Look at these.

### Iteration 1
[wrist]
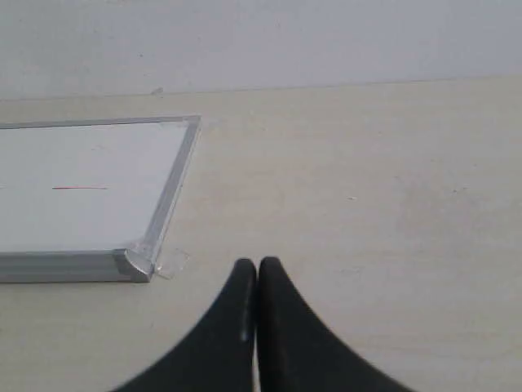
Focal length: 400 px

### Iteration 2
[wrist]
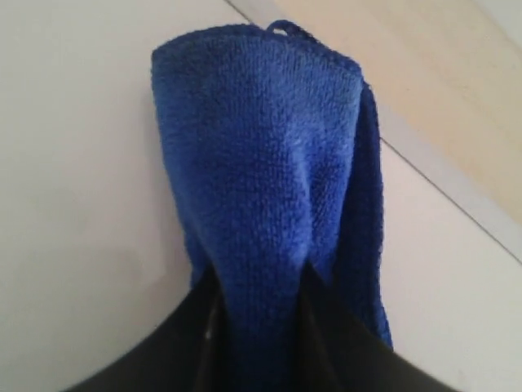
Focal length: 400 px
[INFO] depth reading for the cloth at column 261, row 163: 9.2 cm
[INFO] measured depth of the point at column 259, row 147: 9.3 cm
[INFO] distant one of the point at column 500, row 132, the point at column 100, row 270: The point at column 500, row 132
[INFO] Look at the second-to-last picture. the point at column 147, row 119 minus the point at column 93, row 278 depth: 24.5 cm
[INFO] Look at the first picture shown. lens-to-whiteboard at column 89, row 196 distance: 45.2 cm
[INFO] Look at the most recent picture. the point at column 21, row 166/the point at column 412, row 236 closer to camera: The point at column 21, row 166
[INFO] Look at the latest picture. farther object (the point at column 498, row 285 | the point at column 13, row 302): The point at column 498, row 285
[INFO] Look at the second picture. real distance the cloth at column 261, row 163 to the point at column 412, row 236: 10.1 cm
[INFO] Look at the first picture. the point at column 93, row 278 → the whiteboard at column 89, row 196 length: 12.7 cm
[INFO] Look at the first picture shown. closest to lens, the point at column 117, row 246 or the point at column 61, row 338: The point at column 61, row 338
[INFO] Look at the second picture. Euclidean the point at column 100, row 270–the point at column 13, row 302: 2.4 cm
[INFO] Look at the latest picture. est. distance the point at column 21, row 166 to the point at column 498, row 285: 19.1 cm
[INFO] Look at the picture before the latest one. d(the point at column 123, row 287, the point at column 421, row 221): 27.7 cm
